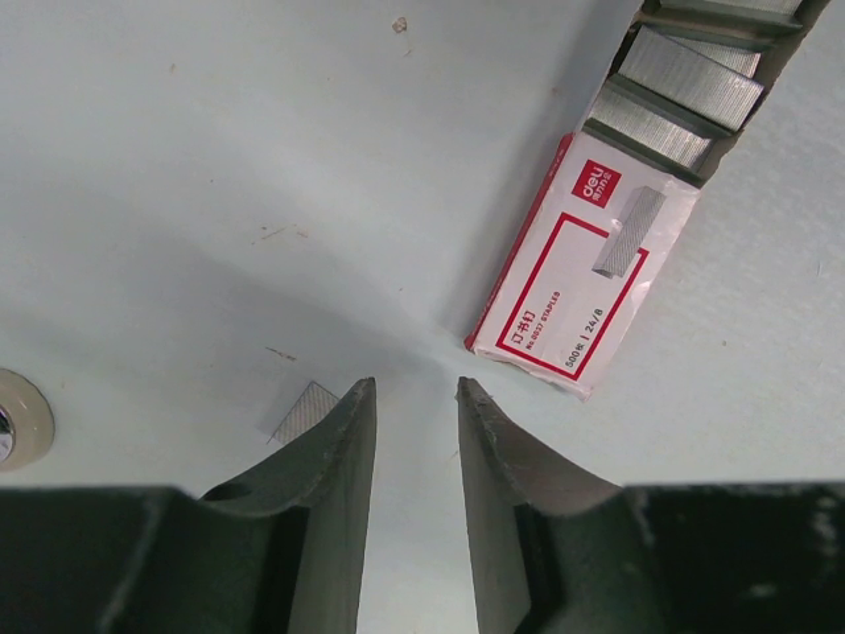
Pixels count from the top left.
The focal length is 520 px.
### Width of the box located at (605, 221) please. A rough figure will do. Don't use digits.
thirty-eight millimetres

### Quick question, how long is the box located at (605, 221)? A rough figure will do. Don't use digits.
sixty-three millimetres

